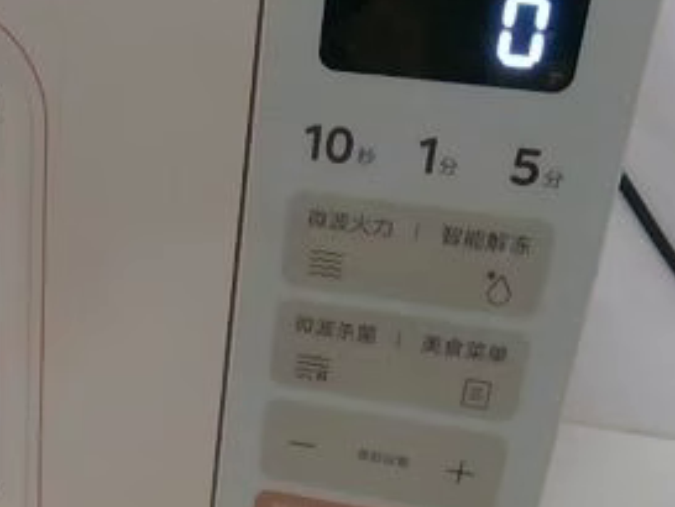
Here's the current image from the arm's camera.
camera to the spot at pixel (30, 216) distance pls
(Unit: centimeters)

Roughly 23.4 centimeters from the viewpoint.

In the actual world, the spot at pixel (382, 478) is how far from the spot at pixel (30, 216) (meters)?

My estimate is 0.108 meters.

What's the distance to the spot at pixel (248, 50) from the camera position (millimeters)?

The depth is 217 millimeters.

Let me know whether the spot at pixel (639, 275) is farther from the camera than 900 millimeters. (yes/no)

No

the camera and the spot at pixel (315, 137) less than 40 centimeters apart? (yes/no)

Yes

